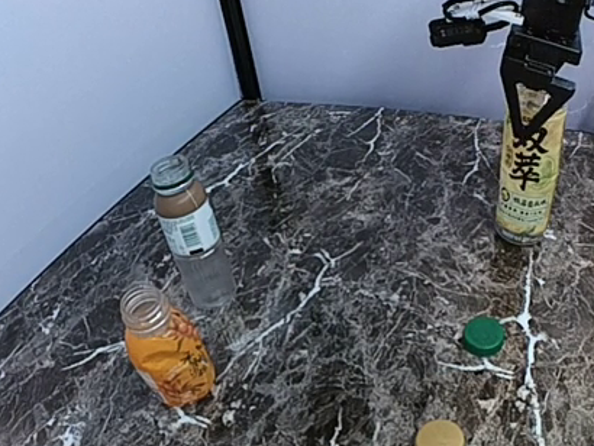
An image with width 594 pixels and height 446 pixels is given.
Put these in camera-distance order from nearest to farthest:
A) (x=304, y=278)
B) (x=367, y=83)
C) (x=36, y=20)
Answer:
(x=304, y=278) < (x=36, y=20) < (x=367, y=83)

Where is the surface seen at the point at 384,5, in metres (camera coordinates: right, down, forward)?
(0.156, -0.384, 0.812)

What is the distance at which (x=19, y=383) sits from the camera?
47.0cm

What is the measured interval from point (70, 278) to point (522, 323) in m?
0.542

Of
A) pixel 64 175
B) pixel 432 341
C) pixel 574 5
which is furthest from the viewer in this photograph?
pixel 64 175

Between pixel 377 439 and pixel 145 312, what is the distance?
8.40 inches

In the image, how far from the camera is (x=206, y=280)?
49.6 centimetres

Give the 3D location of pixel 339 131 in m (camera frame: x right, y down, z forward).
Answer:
(0.070, -0.150, 0.803)

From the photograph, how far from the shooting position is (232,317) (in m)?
0.510

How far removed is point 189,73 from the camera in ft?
2.888

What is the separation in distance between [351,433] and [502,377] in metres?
0.141

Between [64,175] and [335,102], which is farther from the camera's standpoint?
[335,102]

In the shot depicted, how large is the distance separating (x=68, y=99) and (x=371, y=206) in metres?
0.457

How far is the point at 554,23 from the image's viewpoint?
14.44 inches

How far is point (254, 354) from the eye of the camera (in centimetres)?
46.5

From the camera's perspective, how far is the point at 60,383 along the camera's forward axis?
1.524 feet

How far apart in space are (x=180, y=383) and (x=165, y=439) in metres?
0.055

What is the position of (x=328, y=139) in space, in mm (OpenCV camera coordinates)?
(50, -133, 788)

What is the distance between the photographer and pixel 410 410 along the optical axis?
38.8cm

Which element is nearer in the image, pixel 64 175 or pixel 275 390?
pixel 275 390

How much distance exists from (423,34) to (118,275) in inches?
25.09

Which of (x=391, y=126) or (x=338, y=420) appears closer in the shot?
(x=338, y=420)

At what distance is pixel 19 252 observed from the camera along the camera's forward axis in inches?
24.51
